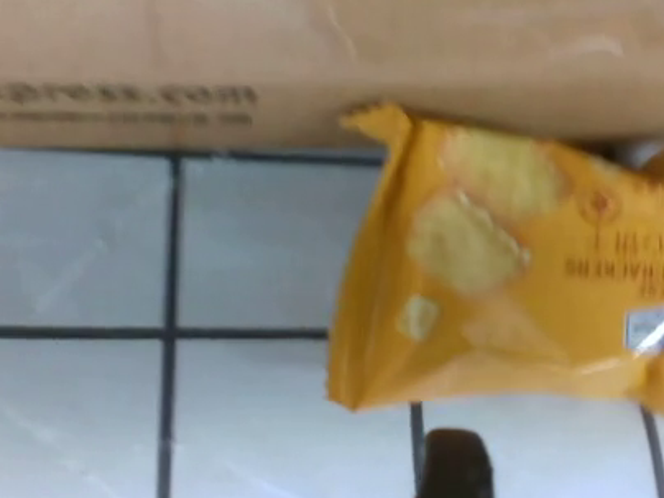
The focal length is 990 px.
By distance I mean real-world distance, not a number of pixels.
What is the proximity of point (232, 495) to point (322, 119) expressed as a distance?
0.076 meters

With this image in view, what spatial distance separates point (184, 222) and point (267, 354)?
33mm

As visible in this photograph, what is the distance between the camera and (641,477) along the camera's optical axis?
0.200 m

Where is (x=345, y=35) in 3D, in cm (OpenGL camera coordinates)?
(0.2, 3.6, -16.7)

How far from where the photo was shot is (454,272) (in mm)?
186

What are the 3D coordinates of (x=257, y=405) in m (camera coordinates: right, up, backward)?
(-0.015, -0.031, -0.196)

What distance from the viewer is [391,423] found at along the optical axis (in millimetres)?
198

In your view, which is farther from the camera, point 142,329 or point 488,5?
point 142,329

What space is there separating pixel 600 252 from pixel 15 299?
115 mm

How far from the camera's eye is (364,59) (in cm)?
17.6

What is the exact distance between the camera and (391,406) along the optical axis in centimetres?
19.9

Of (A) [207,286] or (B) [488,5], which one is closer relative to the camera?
(B) [488,5]

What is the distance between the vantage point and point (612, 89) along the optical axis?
191 mm

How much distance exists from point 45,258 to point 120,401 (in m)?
0.034

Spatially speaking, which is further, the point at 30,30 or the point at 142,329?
the point at 142,329

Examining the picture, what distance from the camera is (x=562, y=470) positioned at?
0.198 m

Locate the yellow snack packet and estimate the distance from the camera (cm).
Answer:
(548, 268), 18.8 cm

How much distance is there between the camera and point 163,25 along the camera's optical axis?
6.37 inches
